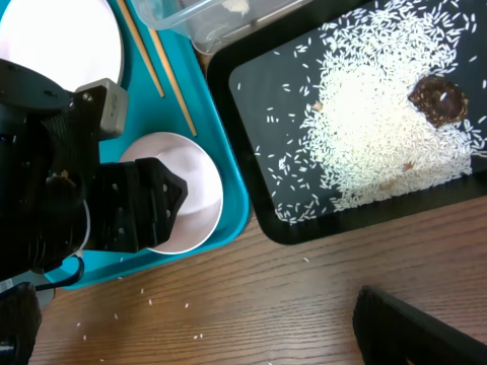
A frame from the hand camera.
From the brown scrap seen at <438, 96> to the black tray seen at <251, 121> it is 15.6 cm.
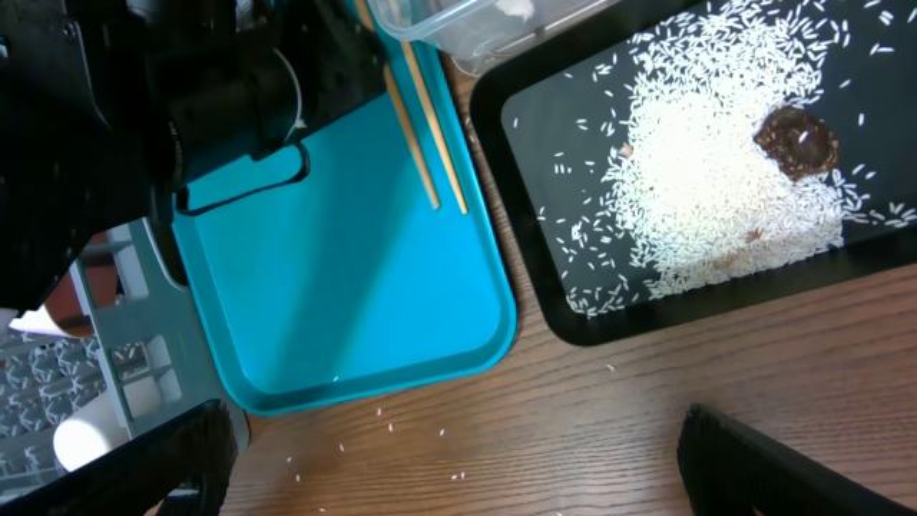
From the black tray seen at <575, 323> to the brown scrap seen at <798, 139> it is 17.0 cm.
